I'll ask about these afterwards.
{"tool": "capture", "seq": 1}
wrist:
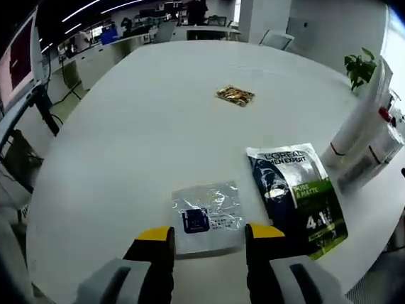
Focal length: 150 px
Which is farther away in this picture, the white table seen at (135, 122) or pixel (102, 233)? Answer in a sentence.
Comparing how far the white table seen at (135, 122) and pixel (102, 233) are from the camera, the farther is the white table seen at (135, 122).
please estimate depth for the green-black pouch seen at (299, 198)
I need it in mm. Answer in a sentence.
Judging by eye, the green-black pouch seen at (299, 198) is 142 millimetres from the camera.
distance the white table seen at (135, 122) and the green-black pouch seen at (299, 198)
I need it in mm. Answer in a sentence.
The actual distance between the white table seen at (135, 122) and the green-black pouch seen at (299, 198) is close to 266 millimetres.
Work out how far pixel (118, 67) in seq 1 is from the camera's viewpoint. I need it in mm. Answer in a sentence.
Pixel (118, 67) in seq 1 appears at a camera distance of 468 millimetres.
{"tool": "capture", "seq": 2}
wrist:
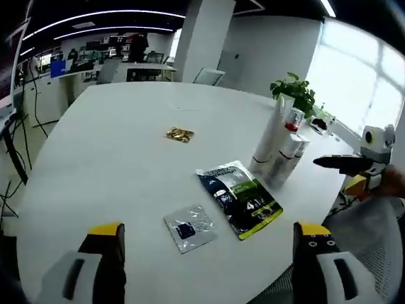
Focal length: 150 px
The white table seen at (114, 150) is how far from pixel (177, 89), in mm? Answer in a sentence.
Pixel (177, 89) and the white table seen at (114, 150) sit about 682 millimetres from each other.
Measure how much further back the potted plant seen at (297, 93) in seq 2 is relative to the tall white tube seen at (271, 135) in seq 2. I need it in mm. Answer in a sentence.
Along the depth axis, the potted plant seen at (297, 93) in seq 2 lies beyond the tall white tube seen at (271, 135) in seq 2 by 534 millimetres.
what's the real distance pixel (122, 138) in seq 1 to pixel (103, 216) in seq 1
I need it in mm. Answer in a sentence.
distance from pixel (122, 138) in seq 1 to pixel (103, 216) in seq 1 is roughly 124 millimetres
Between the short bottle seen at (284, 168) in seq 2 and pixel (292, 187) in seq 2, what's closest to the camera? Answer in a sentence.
Of the short bottle seen at (284, 168) in seq 2 and pixel (292, 187) in seq 2, the lower depth value goes to the short bottle seen at (284, 168) in seq 2.
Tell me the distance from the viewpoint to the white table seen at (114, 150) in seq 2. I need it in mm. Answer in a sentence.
The white table seen at (114, 150) in seq 2 sits 300 millimetres from the camera.
